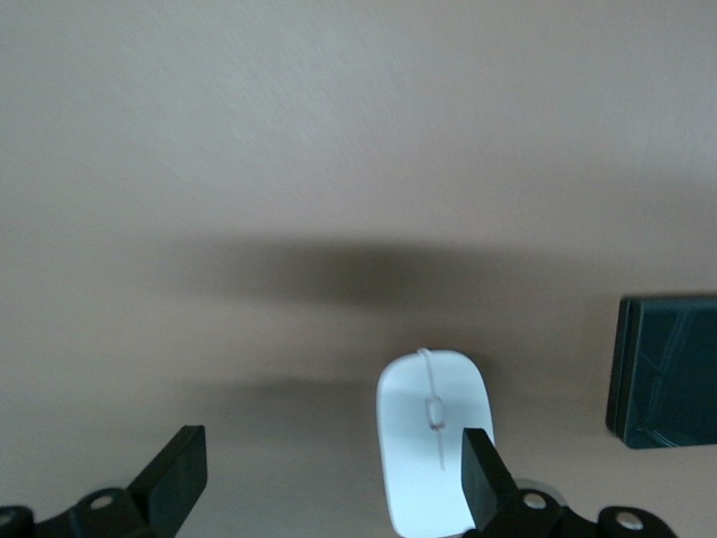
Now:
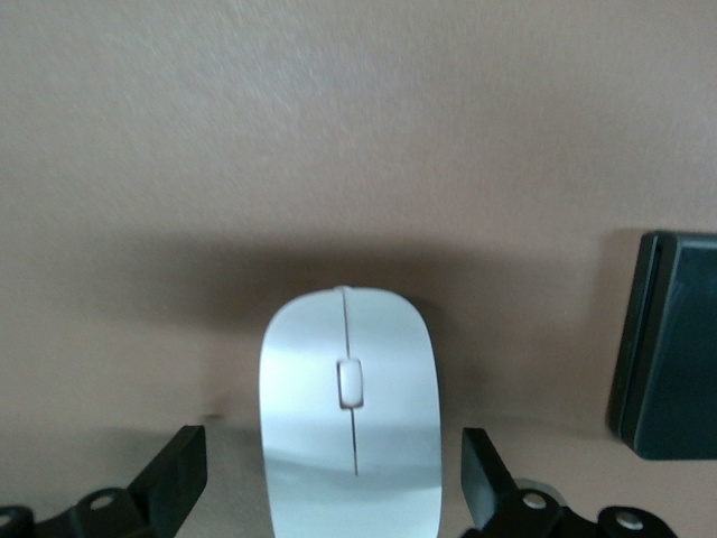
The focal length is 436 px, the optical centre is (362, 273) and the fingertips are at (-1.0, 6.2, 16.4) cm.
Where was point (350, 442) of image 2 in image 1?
[437, 449]
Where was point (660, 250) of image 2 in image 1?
[631, 312]
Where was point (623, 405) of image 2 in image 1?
[615, 413]
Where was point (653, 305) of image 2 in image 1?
[629, 351]
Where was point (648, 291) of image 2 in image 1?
[625, 340]
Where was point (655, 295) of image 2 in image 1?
[630, 344]
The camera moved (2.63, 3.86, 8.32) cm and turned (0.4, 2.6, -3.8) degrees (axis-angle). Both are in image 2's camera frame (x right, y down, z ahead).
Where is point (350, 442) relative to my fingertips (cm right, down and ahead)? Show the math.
In image 1: (437, 449)
Lens distortion: small
Corrected for the turn = (437, 449) rotated by (-0.4, -2.6, 3.8) degrees = (405, 455)
Disparity in x = 405 − 350 = 55 px
Pixels from centre = 405 − 362 = 43 px
Depth = (focal length × move right − pixels from centre × move ahead) ÷ disparity = (436 × 2.63 − 43 × 8.32) ÷ 55 = (1146.68 − 357.76) ÷ 55 = 788.92 ÷ 55 = 14.3 cm
Right of the camera = (x − centre x) × depth ÷ focal length = (350 − 362) × 14.3 ÷ 436 = -0.4 cm
Down from the camera = (y − centre y) × depth ÷ focal length = (442 − 273) × 14.3 ÷ 436 = 5.5 cm
From the fingertips = (right, down, depth) − fingertips = (-0.4, 5.5, 14.3) − (-1.0, 6.2, 16.4) = (0.6, -0.7, -2.1) cm
Would the fingertips close on that exact spot? yes
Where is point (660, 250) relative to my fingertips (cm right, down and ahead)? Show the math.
In image 1: (631, 312)
Lens distortion: small
Corrected for the turn = (631, 312) rotated by (-0.4, -2.6, 3.8) degrees = (601, 331)
Disparity in y = 331 − 250 = 81 px
Pixels from centre = 331 − 273 = 58 px
Depth = (focal length × move down − pixels from centre × move ahead) ÷ disparity = (436 × 3.86 − 58 × 8.32) ÷ 81 = (1682.96 − 482.56) ÷ 81 = 1200.4 ÷ 81 = 14.8 cm
Right of the camera ≈ 10.3 cm
Down from the camera ≈ -0.8 cm
From the fingertips = (right, down, depth) − fingertips = (10.3, -0.8, 14.8) − (-1.0, 6.2, 16.4) = (11.3, -7.0, -1.6) cm
Would the fingertips close on that exact spot? no
